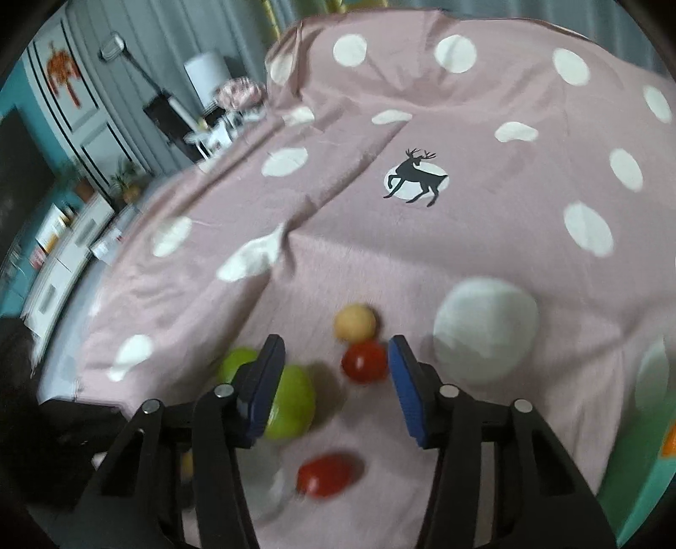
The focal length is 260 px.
1. Please compare the tan fruit near (355, 322) and pixel (538, 186) and say which is nearer to the camera.
1) pixel (538, 186)
2) the tan fruit near (355, 322)
2)
2. Is the gap between the camera and the green fruit near (292, 401) smaller than 20 cm?
1) No
2) Yes
2)
3. please estimate depth for pixel (423, 110)
1) 136 cm
2) 55 cm
3) 35 cm
4) 87 cm
3)
4. If I'm looking through this camera, how far away is pixel (268, 144)?
1) 136 cm
2) 72 cm
3) 20 cm
4) 38 cm
4)
5. Q: distance between the green fruit near (292, 401) and pixel (208, 162)?
1) 11 cm
2) 5 cm
3) 21 cm
4) 41 cm
4)
6. What distance is there between pixel (268, 144) and the tan fruit near (355, 322)?
1) 98 cm
2) 162 cm
3) 36 cm
4) 59 cm
3)
7. How far from the camera would you say pixel (257, 265) is?
1) 20 cm
2) 10 cm
3) 40 cm
4) 5 cm
1)
8. distance from camera to pixel (512, 326)?
1) 13 cm
2) 27 cm
3) 7 cm
1)
